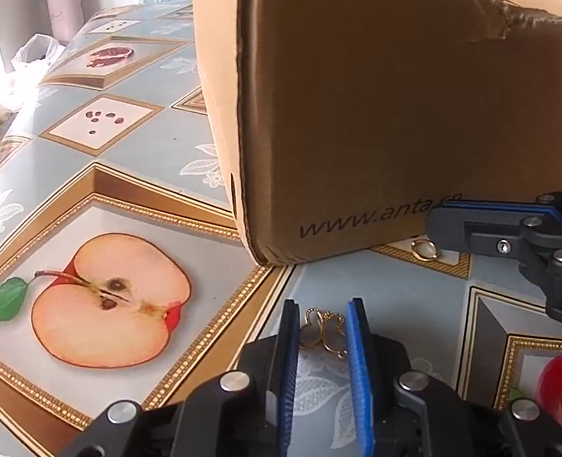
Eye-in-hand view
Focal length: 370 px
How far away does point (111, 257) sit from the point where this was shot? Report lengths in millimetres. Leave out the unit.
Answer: 145
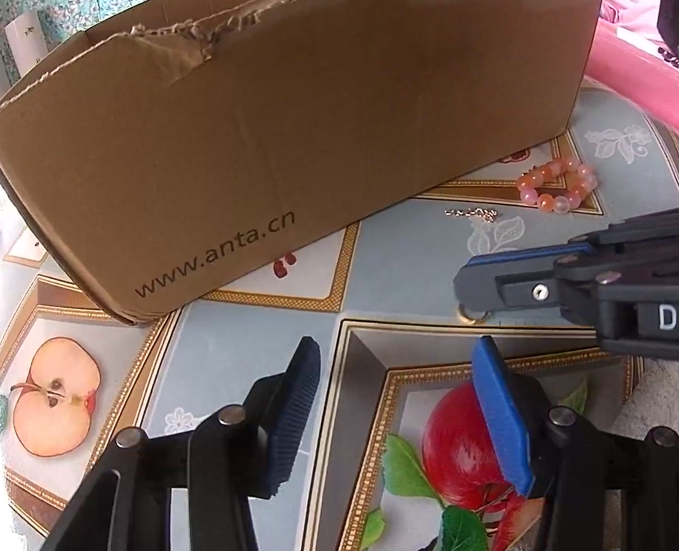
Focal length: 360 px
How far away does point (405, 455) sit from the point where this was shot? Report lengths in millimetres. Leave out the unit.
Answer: 108
